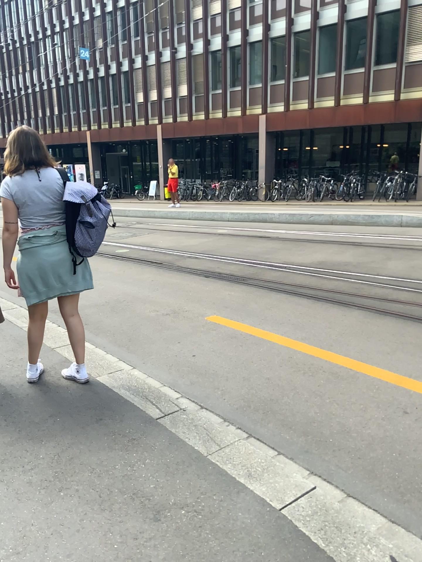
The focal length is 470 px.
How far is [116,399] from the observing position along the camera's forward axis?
115 inches

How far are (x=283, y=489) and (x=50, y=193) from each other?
2.15 metres

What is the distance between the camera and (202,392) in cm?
319

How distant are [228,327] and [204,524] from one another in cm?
265

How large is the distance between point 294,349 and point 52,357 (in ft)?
6.41

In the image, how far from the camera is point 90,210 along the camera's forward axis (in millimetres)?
2904

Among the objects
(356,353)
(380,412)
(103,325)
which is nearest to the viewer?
(380,412)

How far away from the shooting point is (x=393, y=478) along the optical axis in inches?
88.2

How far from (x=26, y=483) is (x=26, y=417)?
0.65m

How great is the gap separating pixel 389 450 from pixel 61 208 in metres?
2.38

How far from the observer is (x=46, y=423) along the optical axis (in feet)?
8.79

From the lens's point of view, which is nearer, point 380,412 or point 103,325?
point 380,412

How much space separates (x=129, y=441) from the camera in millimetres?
2471

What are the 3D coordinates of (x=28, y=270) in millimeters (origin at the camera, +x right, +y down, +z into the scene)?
(-1151, -30, 2965)

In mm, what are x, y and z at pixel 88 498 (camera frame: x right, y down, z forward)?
(-533, 977, 2041)

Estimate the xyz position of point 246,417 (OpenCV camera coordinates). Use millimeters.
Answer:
(221, 873, 2863)

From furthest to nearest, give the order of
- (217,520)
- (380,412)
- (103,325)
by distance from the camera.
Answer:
(103,325) → (380,412) → (217,520)

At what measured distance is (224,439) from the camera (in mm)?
2494

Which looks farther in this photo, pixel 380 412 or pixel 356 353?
pixel 356 353

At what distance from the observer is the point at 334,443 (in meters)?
2.55

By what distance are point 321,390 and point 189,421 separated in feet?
3.24

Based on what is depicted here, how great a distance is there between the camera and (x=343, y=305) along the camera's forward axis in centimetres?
491
